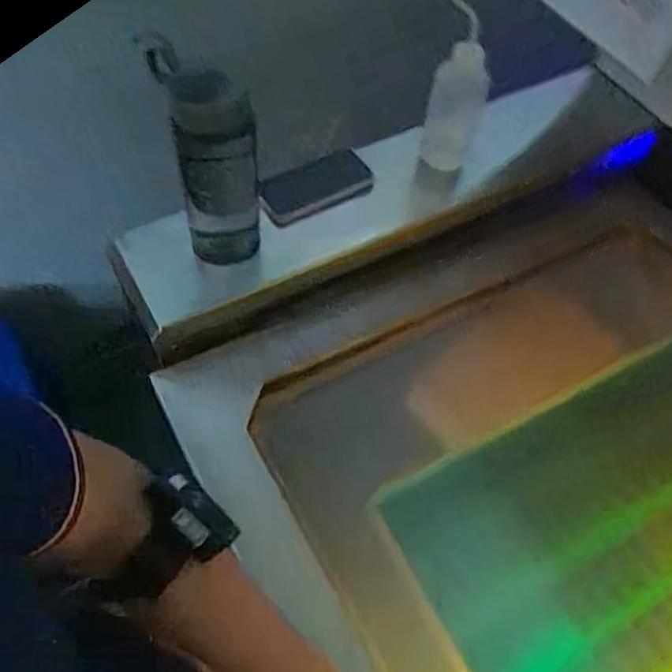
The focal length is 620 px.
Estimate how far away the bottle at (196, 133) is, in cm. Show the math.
Opposite edges: (160, 33), (224, 264)
Physical size ~ 27.3 cm
Size in pixels = sqrt((224 - 160)**2 + (264 - 33)**2) = 240 px
Depth = focal length * physical size / size in pixels = 620 * 27.3 / 240 = 70.5 cm
